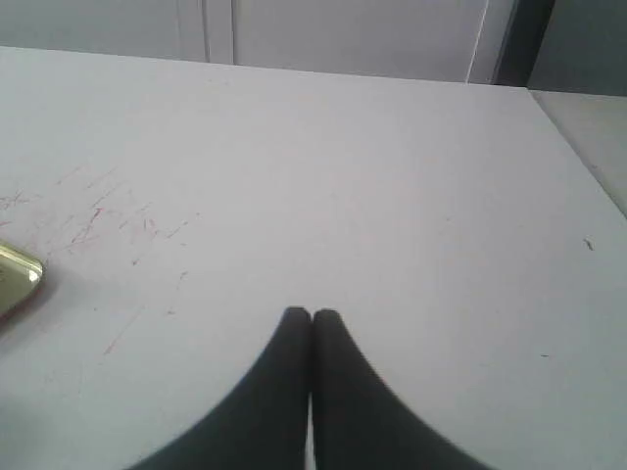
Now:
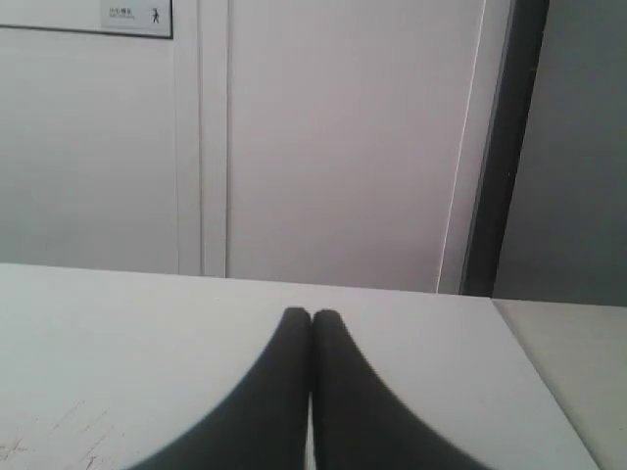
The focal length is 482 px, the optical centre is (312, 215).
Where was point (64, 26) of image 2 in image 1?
out of view
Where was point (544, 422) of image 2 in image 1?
[582, 196]
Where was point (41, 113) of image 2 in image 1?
out of view
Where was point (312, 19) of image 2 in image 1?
out of view
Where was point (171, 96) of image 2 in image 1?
out of view
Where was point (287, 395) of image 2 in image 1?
on the gripper
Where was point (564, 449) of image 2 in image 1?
[603, 219]
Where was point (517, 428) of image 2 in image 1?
[552, 200]
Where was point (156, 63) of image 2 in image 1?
out of view
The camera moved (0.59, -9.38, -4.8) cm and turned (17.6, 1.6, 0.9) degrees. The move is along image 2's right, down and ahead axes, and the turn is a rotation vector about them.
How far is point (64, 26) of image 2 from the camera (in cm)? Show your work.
Match in image 1: out of view, so can't triangulate
Depth ≈ 93.5 cm
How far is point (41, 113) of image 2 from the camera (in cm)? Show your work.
Match in image 1: out of view, so can't triangulate
Depth ≈ 97.2 cm
